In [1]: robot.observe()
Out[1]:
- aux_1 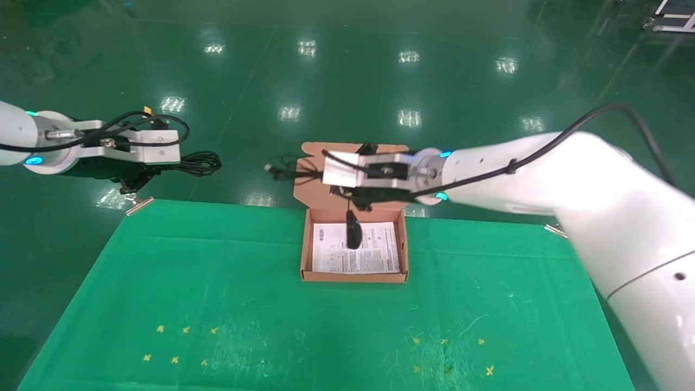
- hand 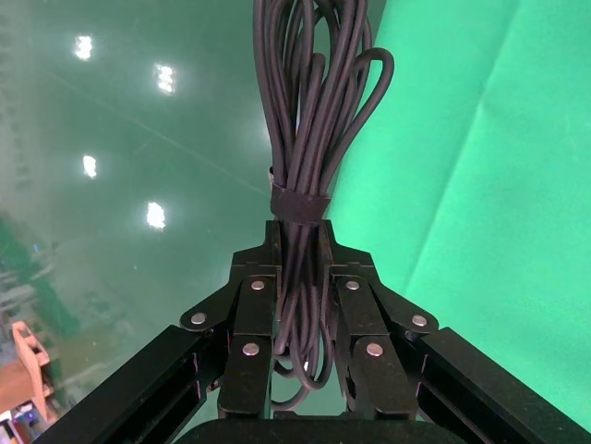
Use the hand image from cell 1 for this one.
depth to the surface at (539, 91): 31.9 centimetres
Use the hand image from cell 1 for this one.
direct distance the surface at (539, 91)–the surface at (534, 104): 1.1 centimetres
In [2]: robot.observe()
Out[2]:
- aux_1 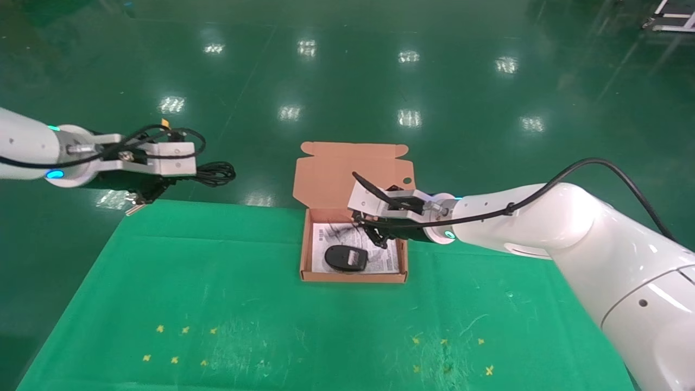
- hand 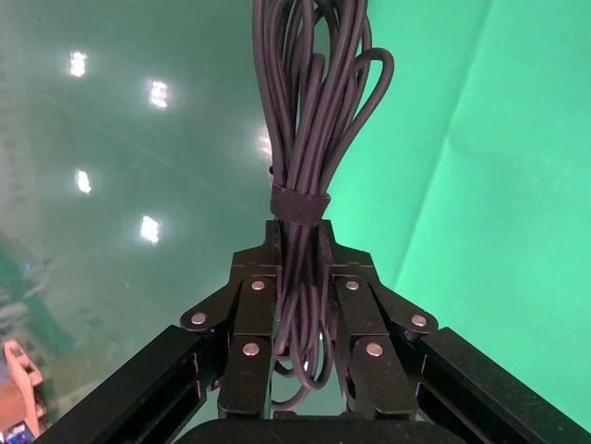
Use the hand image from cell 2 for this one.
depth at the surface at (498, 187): 33.9 centimetres
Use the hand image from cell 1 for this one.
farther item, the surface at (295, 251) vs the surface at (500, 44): the surface at (500, 44)
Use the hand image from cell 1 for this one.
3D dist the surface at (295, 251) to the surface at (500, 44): 28.0 centimetres
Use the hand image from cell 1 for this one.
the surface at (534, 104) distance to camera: 32.3 centimetres
